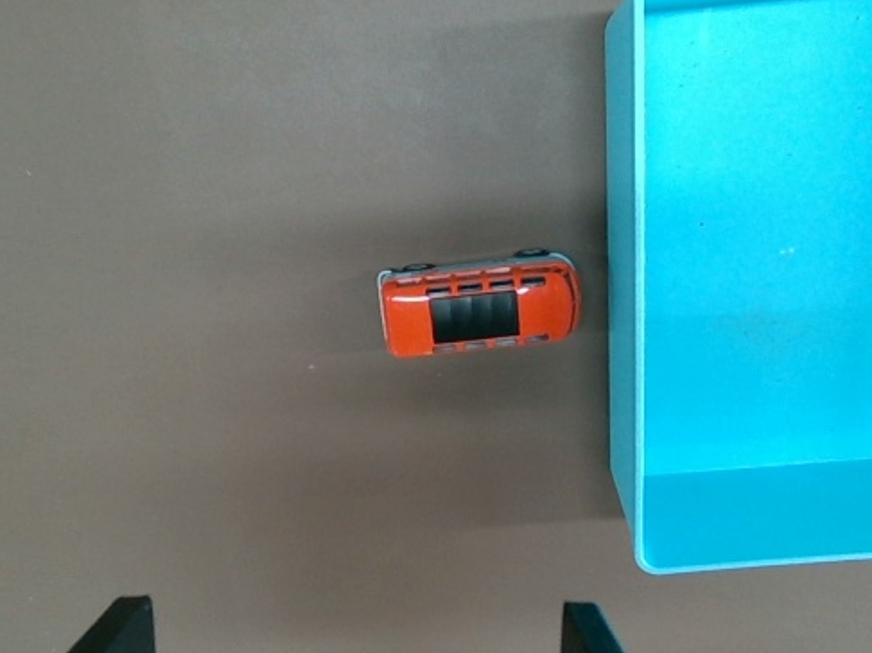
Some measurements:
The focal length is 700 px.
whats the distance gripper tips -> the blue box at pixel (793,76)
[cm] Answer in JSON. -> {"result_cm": 40.8}
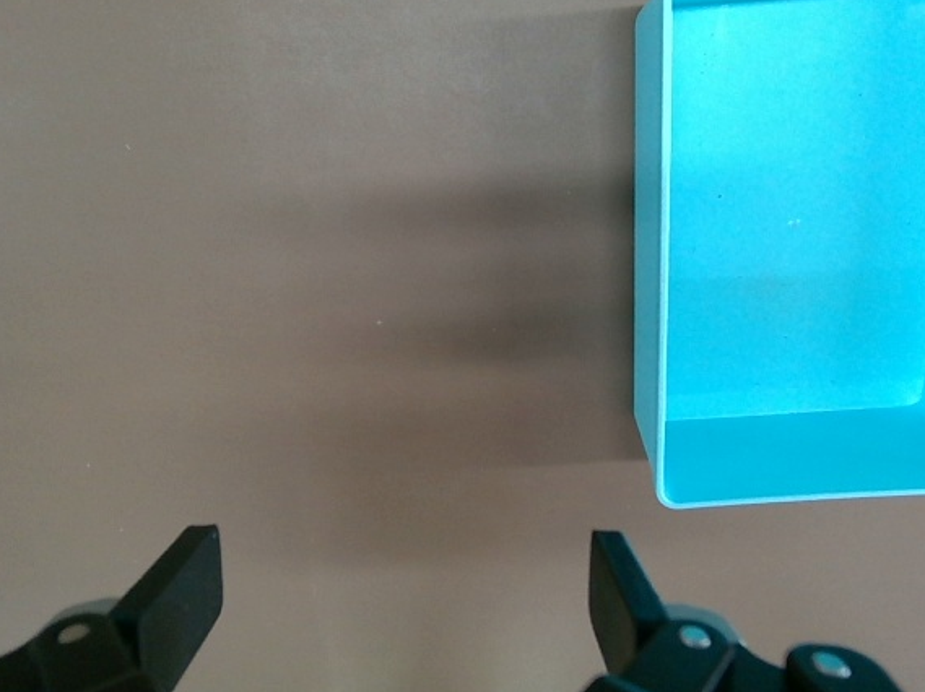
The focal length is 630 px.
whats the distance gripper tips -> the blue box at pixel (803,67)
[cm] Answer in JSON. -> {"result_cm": 41.4}
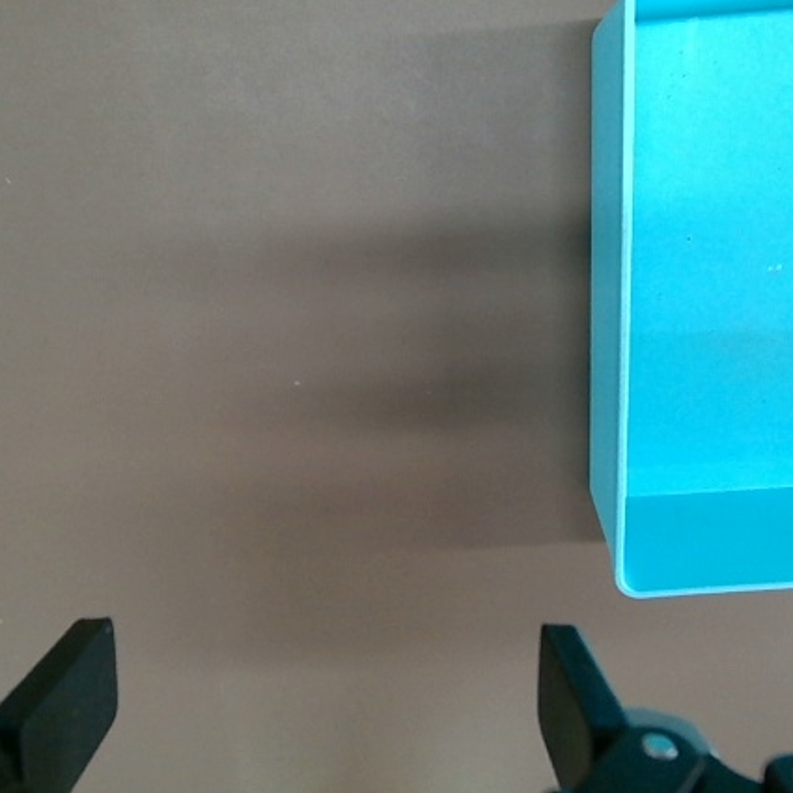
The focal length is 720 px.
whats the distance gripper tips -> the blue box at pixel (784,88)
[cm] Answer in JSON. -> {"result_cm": 41.4}
